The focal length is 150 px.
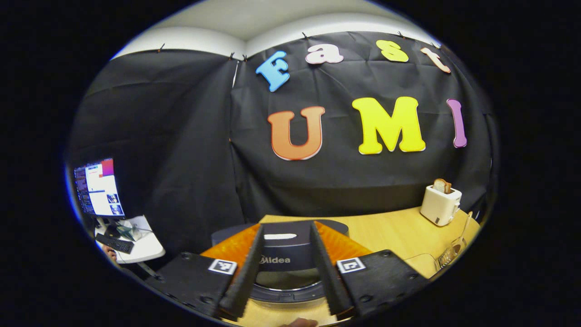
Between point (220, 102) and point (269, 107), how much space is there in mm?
351

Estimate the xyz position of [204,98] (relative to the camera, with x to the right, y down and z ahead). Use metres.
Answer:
(-0.537, -0.475, 0.701)

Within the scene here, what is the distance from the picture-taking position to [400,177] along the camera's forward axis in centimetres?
52.2

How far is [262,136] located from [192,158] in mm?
436

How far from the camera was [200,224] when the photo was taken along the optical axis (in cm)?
67.1

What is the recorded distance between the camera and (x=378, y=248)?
34.7 cm

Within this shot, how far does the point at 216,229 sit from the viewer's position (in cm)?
73.5

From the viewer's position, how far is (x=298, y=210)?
76.6cm

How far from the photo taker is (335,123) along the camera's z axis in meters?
0.65

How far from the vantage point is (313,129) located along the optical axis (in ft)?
2.27

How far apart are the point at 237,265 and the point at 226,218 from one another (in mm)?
874

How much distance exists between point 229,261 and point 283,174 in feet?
2.25

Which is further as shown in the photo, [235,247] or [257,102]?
[257,102]

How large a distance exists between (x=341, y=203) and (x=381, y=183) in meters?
0.23

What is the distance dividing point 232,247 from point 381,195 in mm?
693

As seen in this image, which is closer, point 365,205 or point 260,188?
point 365,205

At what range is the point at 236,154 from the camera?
0.85 m

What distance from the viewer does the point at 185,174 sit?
64.1cm

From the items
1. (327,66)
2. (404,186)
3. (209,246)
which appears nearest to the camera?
(404,186)

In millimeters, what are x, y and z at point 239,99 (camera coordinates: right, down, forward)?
(-337, -499, 834)

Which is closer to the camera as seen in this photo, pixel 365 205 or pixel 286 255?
pixel 286 255

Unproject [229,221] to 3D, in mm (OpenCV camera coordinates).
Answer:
(-384, 412, 799)

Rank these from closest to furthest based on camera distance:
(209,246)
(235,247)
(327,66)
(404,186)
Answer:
(235,247)
(404,186)
(327,66)
(209,246)
